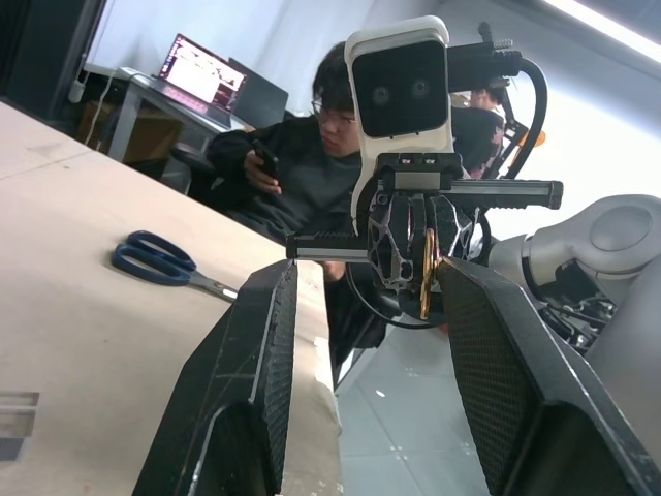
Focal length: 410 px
**Which is closer to the camera if you compare the spot at pixel [174, 278] and the gold coin at [429, 271]?**
the gold coin at [429, 271]

**Which is closer to the camera if you compare the spot at pixel [395, 208] and the spot at pixel [659, 262]?**
the spot at pixel [395, 208]

**Which is closer to the camera if you compare the spot at pixel [453, 162] and the spot at pixel [497, 257]?**
the spot at pixel [453, 162]

**Which is closer to the camera if you compare the spot at pixel [262, 147] and the spot at pixel [420, 176]?**
the spot at pixel [420, 176]

